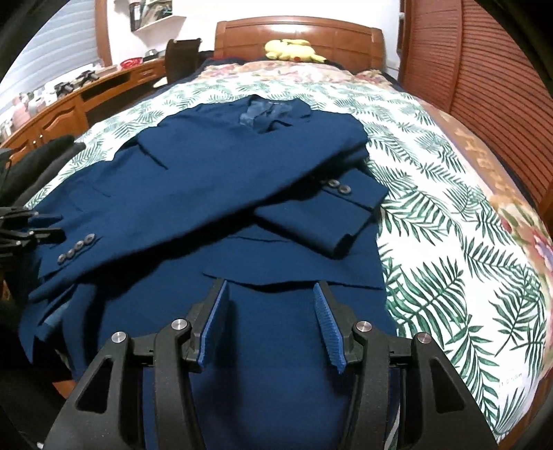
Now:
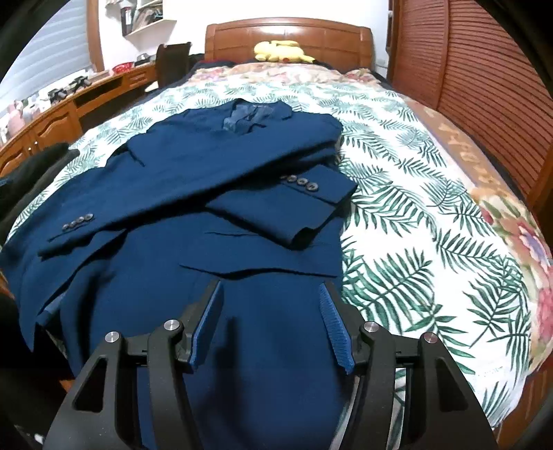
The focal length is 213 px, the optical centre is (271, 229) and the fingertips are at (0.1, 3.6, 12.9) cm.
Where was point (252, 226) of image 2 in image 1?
[286, 232]
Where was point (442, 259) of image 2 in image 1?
[470, 268]
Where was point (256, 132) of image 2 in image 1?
[278, 130]
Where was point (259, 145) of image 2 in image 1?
[284, 144]
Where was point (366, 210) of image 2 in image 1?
[395, 216]
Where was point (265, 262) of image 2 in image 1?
[307, 273]
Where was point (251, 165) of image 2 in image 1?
[278, 165]
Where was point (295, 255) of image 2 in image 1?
[336, 264]
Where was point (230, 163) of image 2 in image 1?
[254, 161]
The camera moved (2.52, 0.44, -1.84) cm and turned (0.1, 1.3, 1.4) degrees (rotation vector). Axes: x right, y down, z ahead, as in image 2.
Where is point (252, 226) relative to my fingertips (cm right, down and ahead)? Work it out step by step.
Match in image 1: (286, 232)
Lens distortion: small
With the camera's turn undone = (286, 232) rotated by (-0.1, -1.3, -1.4) degrees = (281, 232)
Parallax in x = 281 - 252 = 29 px
Pixels from centre = 281 - 271 = 10 px
Depth = (focal length * move right - pixels from centre * move ahead) / parallax = (213 * 2.52 - 10 * (-1.84)) / 29 = (536.76 - (-18.4)) / 29 = 555.16 / 29 = 19.1 cm
Right of the camera = (x - centre x) * depth / focal length = (252 - 271) * 19.1 / 213 = -1.7 cm
Down from the camera = (y - centre y) * depth / focal length = (226 - 229) * 19.1 / 213 = -0.3 cm
From the fingertips = (right, down, depth) - fingertips = (-1.7, -0.3, 19.1) - (0.1, 3.6, 12.9) = (-1.8, -3.9, 6.2) cm
Would the fingertips close on that exact spot? no
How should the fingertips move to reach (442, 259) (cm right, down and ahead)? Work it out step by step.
Match in image 1: (470, 268)
Lens distortion: too large to triangulate
Depth ≈ 17.0 cm
Right of the camera ≈ 18.2 cm
Down from the camera ≈ 3.2 cm
From the fingertips = (right, down, depth) - fingertips = (18.2, 3.2, 17.0) - (0.1, 3.6, 12.9) = (18.1, -0.4, 4.1) cm
Would the fingertips close on that exact spot? no
